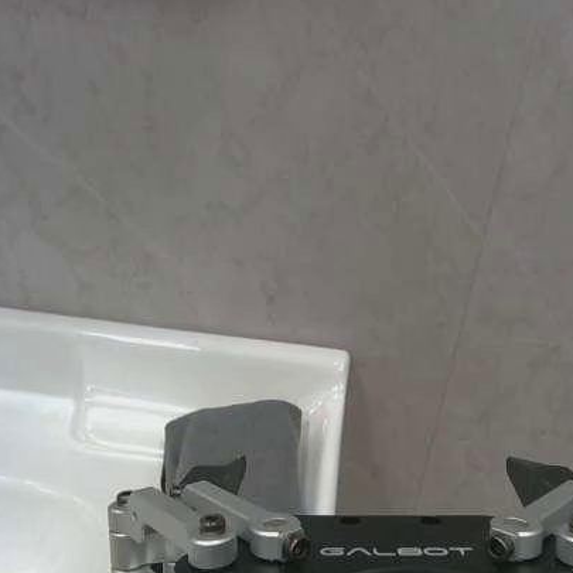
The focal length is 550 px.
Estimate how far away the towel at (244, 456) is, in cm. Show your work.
Actual size: about 9.6 cm
Edges: (164, 456), (299, 456)
Size in the image = 299 - 164 = 135 px
Depth = focal length * actual size / size in the image = 550 * 9.6 / 135 = 39.1 cm
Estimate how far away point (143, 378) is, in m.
0.457
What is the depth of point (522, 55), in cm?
35.6
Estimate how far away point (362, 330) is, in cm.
46.7
